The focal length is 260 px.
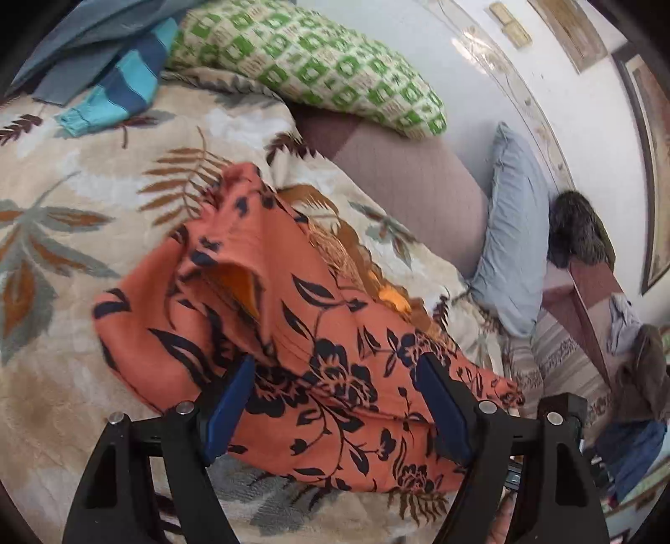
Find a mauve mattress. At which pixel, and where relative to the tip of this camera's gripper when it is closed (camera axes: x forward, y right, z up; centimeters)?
[411,184], offset (36.1, 16.2, 25.1)

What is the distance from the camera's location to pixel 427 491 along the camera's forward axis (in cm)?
19.2

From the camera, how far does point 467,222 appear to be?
0.555 meters

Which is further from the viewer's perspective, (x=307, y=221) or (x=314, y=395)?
(x=307, y=221)

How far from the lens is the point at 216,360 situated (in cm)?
11.9

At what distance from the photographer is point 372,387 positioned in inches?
6.81

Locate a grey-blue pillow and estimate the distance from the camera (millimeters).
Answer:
(515, 230), 499 millimeters

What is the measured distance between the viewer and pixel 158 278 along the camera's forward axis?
108 mm

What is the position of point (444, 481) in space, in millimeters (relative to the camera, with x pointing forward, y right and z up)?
(209, 125, -219)

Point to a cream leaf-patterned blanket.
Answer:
(84, 209)

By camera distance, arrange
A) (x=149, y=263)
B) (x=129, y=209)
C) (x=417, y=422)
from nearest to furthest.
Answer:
1. (x=149, y=263)
2. (x=129, y=209)
3. (x=417, y=422)

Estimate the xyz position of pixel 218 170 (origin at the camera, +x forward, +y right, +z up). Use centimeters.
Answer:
(24.0, -12.6, 12.9)

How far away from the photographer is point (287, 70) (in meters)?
0.275

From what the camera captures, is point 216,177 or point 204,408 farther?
point 216,177

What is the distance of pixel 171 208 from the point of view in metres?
0.181

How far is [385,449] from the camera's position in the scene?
6.82 inches

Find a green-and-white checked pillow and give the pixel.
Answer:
(310, 63)

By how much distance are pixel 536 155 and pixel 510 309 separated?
1.997ft

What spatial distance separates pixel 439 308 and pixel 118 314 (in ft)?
1.493

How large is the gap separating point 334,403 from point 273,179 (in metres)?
0.257

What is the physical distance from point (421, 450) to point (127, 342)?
0.254 metres
